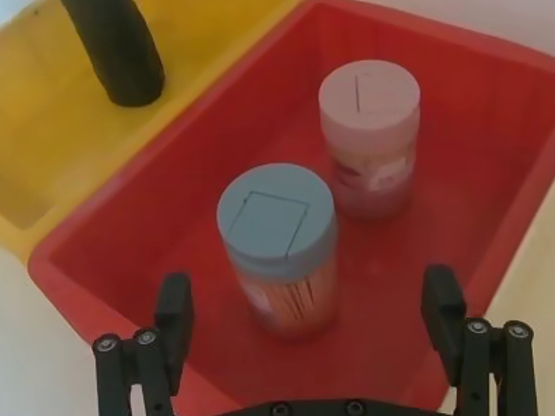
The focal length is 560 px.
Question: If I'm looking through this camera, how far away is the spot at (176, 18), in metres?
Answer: Around 0.446 m

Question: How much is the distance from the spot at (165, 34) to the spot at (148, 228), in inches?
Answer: Around 8.6 in

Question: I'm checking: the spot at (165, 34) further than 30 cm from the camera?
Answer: Yes

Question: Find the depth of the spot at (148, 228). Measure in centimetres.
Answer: Around 29.9 cm

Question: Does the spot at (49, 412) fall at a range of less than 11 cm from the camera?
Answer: No

